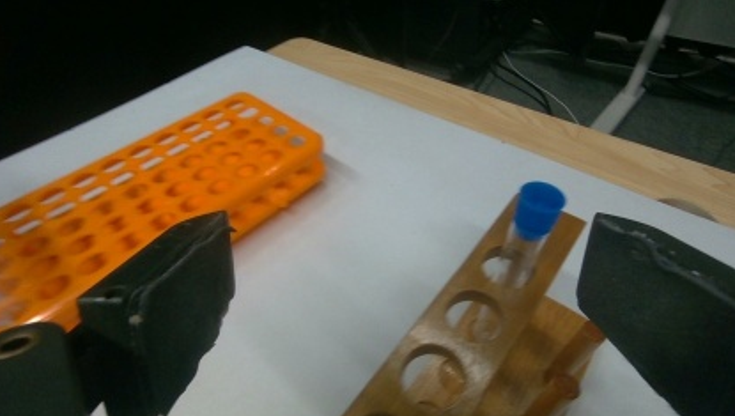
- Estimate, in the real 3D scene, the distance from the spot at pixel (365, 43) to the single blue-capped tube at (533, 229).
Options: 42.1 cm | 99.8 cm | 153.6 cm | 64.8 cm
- 153.6 cm
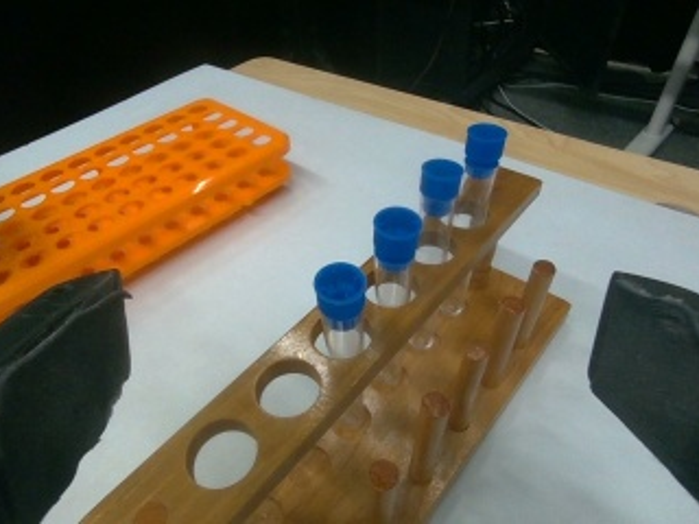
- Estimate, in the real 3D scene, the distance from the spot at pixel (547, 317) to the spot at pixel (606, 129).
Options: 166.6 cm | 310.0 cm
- 166.6 cm
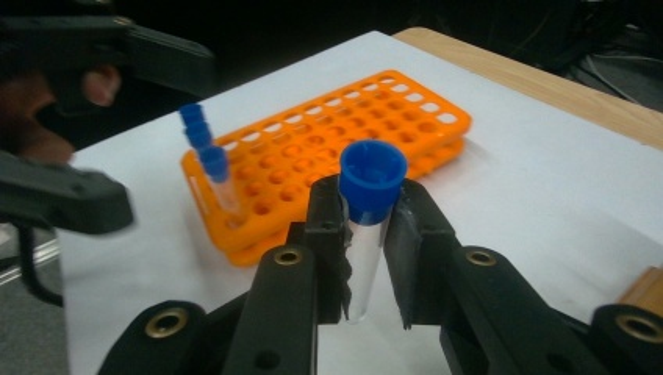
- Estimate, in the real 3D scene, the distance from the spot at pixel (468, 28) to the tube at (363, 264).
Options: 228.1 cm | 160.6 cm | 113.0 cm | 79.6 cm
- 160.6 cm
